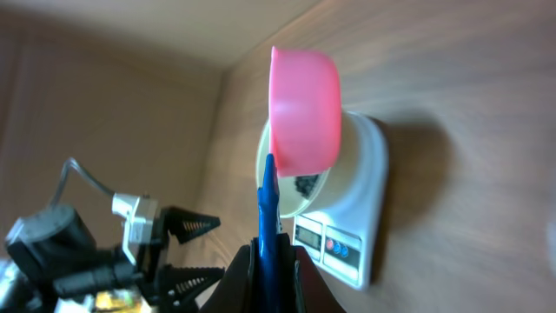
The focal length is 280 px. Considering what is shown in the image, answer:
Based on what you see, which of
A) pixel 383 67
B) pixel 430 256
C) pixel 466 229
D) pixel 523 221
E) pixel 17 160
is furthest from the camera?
pixel 17 160

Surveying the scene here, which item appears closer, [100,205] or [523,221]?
[523,221]

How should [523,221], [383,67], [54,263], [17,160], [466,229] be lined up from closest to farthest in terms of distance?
[523,221]
[466,229]
[54,263]
[383,67]
[17,160]

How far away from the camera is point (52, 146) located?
2.920 feet

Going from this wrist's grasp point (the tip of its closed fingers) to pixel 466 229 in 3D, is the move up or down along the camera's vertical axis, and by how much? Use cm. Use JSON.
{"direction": "down", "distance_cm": 3.2}

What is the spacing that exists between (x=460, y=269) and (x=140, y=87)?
1.027 m

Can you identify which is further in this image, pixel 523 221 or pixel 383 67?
pixel 383 67

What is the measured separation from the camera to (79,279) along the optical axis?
1.107 ft

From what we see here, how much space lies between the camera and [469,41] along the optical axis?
11.29 inches

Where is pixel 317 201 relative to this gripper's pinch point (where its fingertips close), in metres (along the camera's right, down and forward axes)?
(0.046, 0.014, 0.212)

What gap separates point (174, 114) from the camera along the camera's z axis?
3.384 feet

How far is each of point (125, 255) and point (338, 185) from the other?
27.4 centimetres

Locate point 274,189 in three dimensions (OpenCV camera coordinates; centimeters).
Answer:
(0.0, 1.1, 9.4)

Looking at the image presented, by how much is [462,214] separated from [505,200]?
0.037 meters

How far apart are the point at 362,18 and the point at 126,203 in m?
0.429

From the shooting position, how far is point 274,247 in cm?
8.2

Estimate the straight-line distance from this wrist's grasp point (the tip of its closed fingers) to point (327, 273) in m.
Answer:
0.341

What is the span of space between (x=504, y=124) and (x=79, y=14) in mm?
1072

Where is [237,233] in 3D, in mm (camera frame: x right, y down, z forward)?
(-92, 191, 694)

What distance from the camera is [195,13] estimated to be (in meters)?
0.720

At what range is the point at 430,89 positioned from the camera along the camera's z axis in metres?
0.315

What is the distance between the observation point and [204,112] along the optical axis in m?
1.078

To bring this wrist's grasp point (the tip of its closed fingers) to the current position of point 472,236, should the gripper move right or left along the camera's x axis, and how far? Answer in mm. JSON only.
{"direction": "right", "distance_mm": 178}

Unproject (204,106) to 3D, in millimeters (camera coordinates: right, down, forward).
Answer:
(-269, -189, 1077)

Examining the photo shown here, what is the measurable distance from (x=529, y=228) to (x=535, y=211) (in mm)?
14

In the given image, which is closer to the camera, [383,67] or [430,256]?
[430,256]

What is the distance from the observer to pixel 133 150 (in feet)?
3.225
